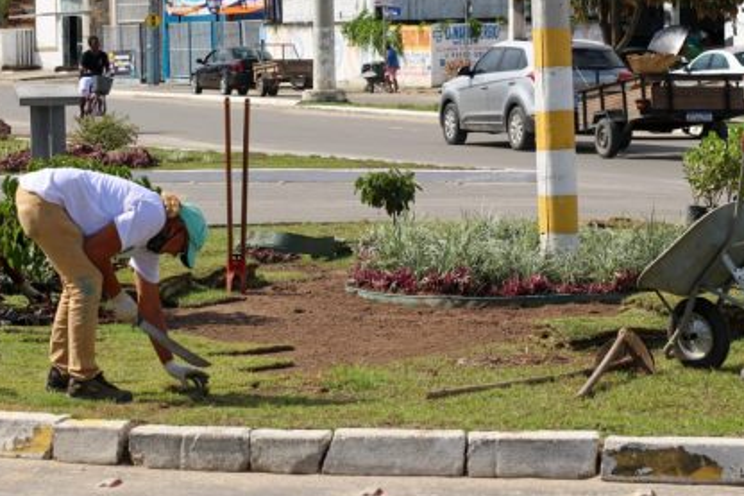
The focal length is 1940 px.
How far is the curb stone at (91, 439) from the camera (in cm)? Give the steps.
Opposite edges: (52, 441), (128, 443)
Real size ≈ 33.5 cm
Size in the image = √((128 − 52)² + (443 − 441)²) = 76 px
Distance from the camera = focal length × real size / size in the image = 1940 × 33.5 / 76 = 855.1 cm
